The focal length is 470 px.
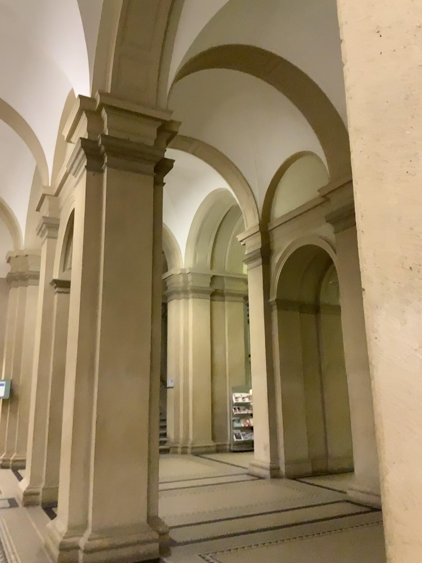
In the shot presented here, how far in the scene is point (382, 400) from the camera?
50.0 inches

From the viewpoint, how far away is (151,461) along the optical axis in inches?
190

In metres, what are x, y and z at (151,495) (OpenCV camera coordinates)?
(-0.59, 2.23, 4.76)

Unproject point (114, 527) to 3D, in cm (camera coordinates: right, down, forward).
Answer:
(-90, 237, 440)

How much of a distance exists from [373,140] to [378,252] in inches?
13.2

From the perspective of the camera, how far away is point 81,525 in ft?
14.3

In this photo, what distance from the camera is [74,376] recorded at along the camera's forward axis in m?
4.73

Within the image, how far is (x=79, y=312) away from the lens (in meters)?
4.89

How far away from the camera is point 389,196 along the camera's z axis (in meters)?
1.31

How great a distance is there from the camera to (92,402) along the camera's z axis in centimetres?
462

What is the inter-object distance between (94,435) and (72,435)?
228mm

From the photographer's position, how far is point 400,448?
3.95 feet

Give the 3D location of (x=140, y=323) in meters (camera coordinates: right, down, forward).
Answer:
(-0.72, 0.50, 4.85)

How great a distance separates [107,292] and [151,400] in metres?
1.22

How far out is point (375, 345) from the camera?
4.34 ft

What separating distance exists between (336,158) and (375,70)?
537 mm
